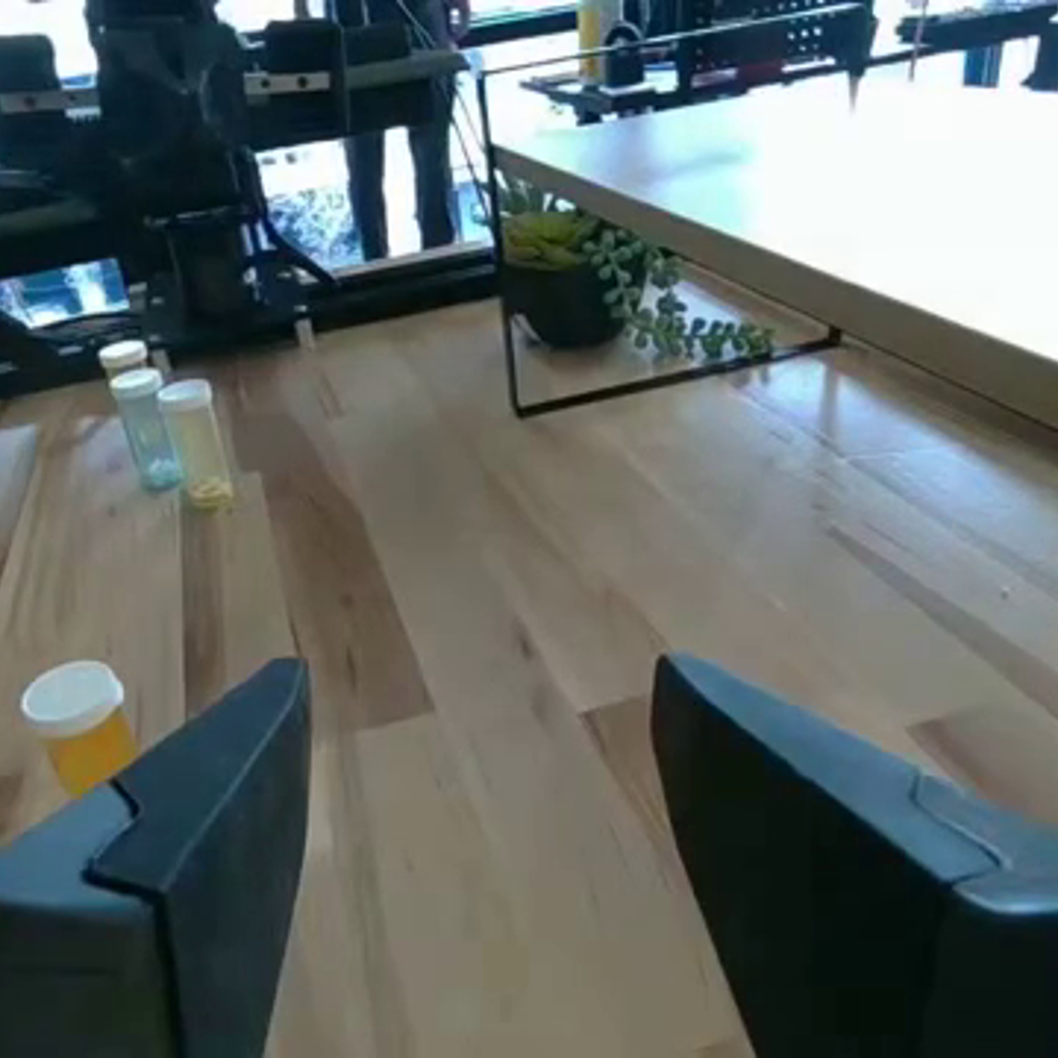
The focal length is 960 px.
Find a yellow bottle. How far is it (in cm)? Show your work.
Position in the image: (77, 695)
Opposite edges: (45, 744), (123, 702)
Size in pixels = √((123 − 45)² + (744 − 702)²) = 89 px
Physical size ≈ 2.3 cm
Depth = focal length × physical size ÷ size in pixels = 960 × 2.3 ÷ 89 = 24.8 cm
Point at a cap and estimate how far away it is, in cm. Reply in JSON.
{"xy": [136, 383], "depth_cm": 49.2}
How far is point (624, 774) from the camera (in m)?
0.295
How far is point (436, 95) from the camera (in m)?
1.028
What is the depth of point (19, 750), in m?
0.344
